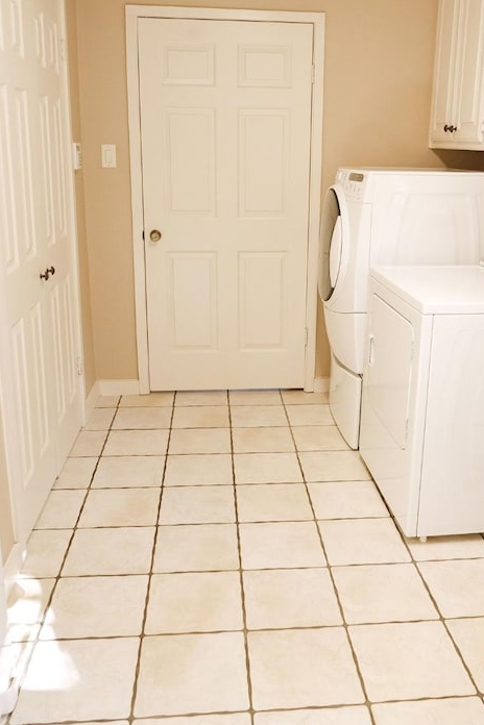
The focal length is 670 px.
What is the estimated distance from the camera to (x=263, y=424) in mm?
3502

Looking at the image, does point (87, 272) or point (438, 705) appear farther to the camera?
point (87, 272)

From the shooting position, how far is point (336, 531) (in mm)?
2558

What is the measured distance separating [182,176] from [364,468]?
69.9 inches

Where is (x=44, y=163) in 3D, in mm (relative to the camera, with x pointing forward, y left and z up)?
(2718, 795, 807)

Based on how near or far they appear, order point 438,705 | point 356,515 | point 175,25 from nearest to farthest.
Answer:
point 438,705
point 356,515
point 175,25

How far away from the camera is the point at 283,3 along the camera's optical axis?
3303 millimetres

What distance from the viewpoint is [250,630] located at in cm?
207

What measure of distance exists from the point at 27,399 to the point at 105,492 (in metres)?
0.57

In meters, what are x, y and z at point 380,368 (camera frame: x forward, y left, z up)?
(2.72, -0.56, -0.02)

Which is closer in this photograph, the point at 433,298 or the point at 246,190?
the point at 433,298

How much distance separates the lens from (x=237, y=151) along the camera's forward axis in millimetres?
3509

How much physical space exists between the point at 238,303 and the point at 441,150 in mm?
1402

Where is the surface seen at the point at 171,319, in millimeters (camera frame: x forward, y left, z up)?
(3777, 391, 245)

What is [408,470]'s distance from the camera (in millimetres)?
2423

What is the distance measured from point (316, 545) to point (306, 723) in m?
0.78

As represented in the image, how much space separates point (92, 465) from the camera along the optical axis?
309 centimetres

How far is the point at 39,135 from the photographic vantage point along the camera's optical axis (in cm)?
263

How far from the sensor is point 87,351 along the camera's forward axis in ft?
11.8

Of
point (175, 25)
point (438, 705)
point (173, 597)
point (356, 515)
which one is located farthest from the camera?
point (175, 25)

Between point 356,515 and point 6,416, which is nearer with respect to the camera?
point 6,416

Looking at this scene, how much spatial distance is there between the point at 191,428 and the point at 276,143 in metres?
1.56

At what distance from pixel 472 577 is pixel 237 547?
0.82 m
